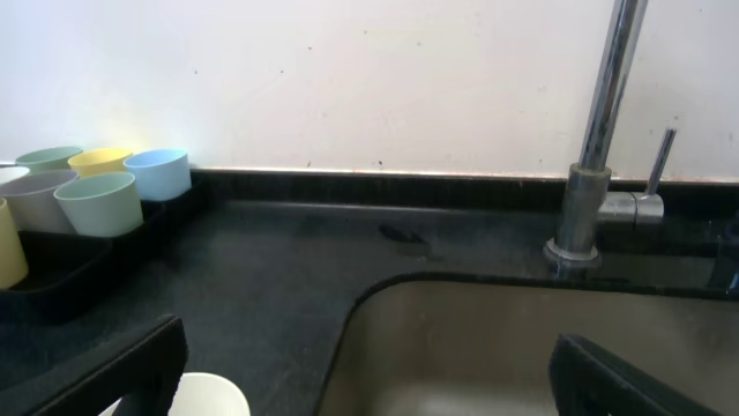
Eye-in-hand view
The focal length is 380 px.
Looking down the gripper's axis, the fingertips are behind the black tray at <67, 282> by 192 millimeters.
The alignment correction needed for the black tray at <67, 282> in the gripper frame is 274 millimeters to the left and 139 millimeters down.
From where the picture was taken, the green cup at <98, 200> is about 390 millimeters away.
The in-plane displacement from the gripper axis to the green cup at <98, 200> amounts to 285 millimeters to the left and 98 millimeters down.
